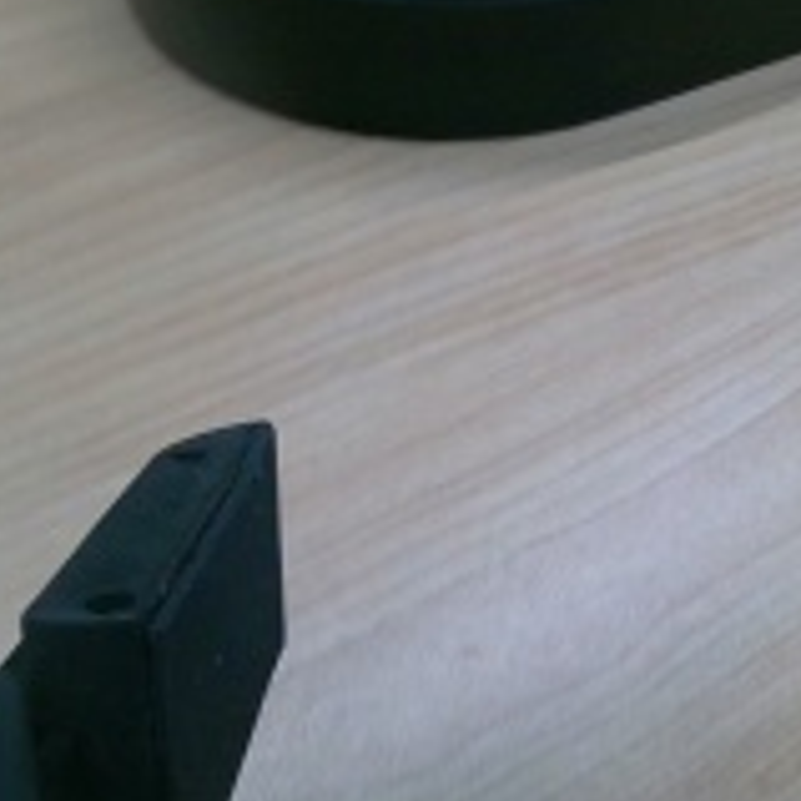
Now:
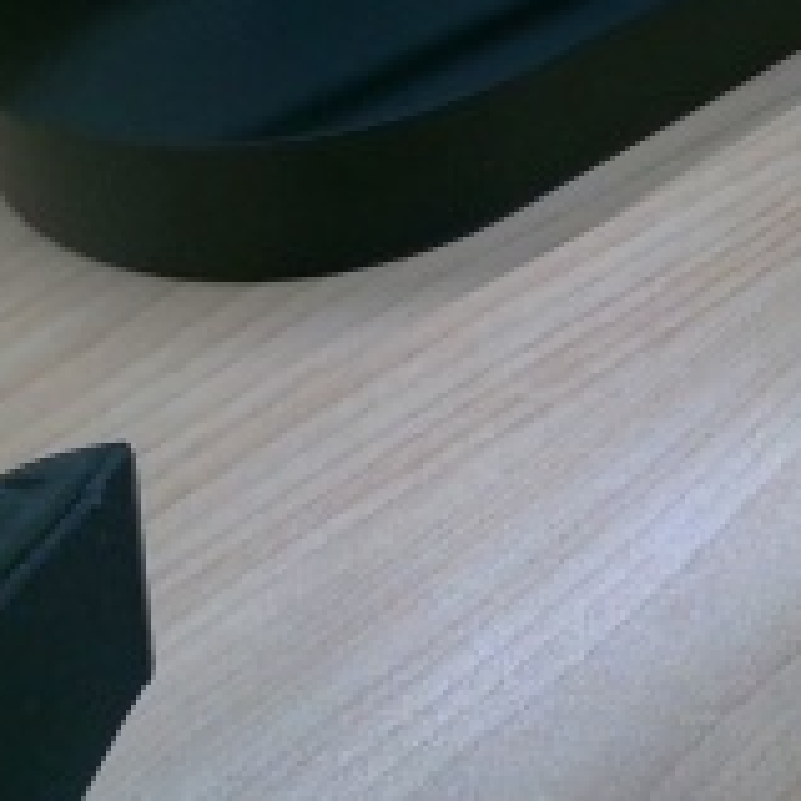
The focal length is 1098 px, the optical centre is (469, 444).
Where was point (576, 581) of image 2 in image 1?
[636, 430]
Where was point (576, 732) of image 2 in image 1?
[621, 551]
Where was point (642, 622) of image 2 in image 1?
[691, 472]
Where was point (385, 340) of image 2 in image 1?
[483, 205]
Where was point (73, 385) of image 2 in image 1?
[192, 198]
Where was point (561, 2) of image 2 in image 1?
out of view
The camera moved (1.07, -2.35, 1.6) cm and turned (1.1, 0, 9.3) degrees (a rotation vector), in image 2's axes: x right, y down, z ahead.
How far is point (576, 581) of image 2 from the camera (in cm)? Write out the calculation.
Same point in image 1: (636, 430)
Lens distortion: small
Without the rotation = (636, 430) rotated by (-1.1, 0, -9.3) degrees = (633, 424)
Shift in y = 424 - 581 = -157 px
Pixels from centre = 424 - 444 = -20 px
Depth = (focal length * move down - pixels from centre * move ahead) / shift = (1098 * (-2.35) - (-20) * 1.6) / (-157) = (-2580.3 - (-32)) / (-157) = -2548.3 / (-157) = 16.2 cm
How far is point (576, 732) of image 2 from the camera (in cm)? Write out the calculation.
Same point in image 1: (621, 551)
Lens distortion: small
Without the rotation = (621, 551) rotated by (-1.1, 0, -9.3) degrees = (638, 546)
Shift in y = 546 - 732 = -186 px
Pixels from centre = 546 - 444 = 102 px
Depth = (focal length * move down - pixels from centre * move ahead) / shift = (1098 * (-2.35) - 102 * 1.6) / (-186) = (-2580.3 - 163.2) / (-186) = -2743.5 / (-186) = 14.8 cm
